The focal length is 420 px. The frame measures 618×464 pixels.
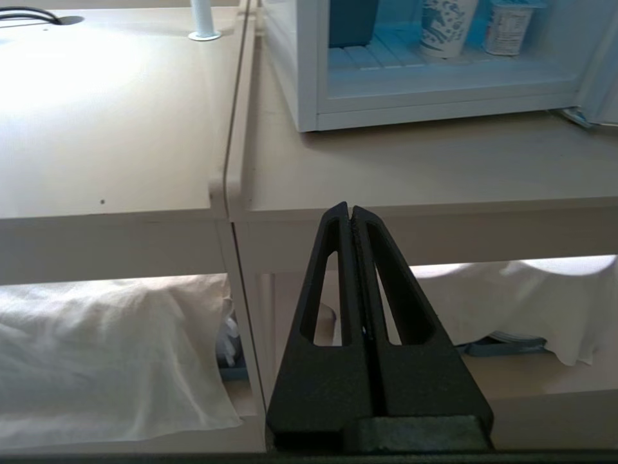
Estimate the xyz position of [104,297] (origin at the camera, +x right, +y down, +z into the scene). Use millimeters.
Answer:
(-331, 106, 682)

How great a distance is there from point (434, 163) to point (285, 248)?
18.6cm

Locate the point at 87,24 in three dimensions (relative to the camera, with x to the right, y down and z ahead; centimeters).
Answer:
(-40.8, -38.0, 78.4)

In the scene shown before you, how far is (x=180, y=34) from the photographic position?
0.748m

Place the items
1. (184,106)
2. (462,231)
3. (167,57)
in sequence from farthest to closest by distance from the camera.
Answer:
(167,57) > (184,106) > (462,231)

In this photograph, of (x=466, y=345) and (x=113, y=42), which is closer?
(x=113, y=42)

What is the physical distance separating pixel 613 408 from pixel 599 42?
28.99 inches

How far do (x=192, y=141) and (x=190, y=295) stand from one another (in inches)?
11.49

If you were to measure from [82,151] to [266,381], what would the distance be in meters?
0.408

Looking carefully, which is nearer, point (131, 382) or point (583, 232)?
point (583, 232)

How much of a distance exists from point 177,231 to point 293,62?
0.212m

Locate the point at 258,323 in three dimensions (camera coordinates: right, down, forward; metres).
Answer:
(-0.066, 0.118, 0.545)

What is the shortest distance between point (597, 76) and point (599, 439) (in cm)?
88.9

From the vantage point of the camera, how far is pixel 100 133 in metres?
0.497

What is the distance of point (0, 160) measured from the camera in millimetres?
458

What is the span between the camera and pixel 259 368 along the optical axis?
62.4 cm

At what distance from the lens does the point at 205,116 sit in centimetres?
52.4

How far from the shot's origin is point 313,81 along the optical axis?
438 millimetres

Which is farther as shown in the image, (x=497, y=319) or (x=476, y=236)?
(x=497, y=319)

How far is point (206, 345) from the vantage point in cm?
71.8

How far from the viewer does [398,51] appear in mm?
543

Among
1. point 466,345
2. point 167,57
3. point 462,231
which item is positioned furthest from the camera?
point 466,345

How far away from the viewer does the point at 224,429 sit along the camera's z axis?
0.760 m
